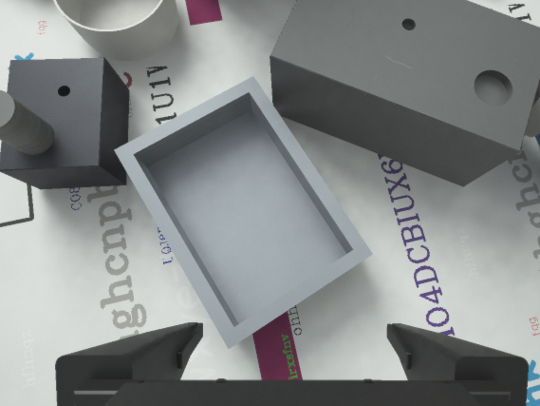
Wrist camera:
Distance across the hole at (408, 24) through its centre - 0.7 centimetres
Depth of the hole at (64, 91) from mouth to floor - 0.5 centimetres
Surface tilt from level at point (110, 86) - 90 deg
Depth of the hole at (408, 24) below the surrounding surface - 0.4 centimetres
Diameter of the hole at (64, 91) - 0.6 centimetres
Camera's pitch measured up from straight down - 15 deg
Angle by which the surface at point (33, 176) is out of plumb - 0 deg
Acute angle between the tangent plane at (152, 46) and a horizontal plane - 84 deg
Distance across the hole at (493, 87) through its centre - 1.9 centimetres
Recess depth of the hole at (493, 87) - 0.4 centimetres
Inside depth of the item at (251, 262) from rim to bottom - 2.0 centimetres
